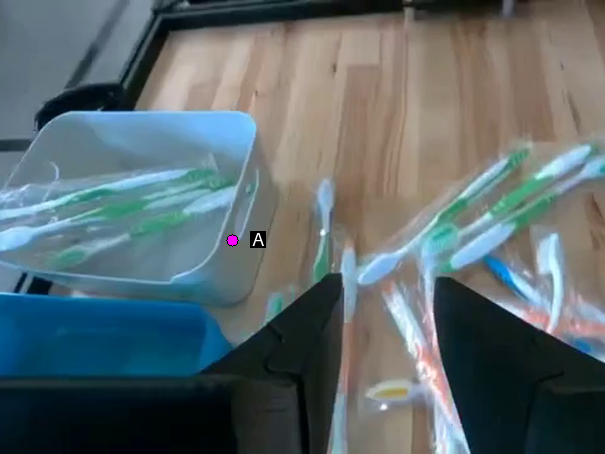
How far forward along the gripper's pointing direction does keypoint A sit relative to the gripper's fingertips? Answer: Along the tool axis, keypoint A sits beyond the tool tip by 6.6 inches.
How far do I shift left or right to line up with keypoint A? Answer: The arm's lateral step to align the jaws with keypoint A is 3.7 inches left.
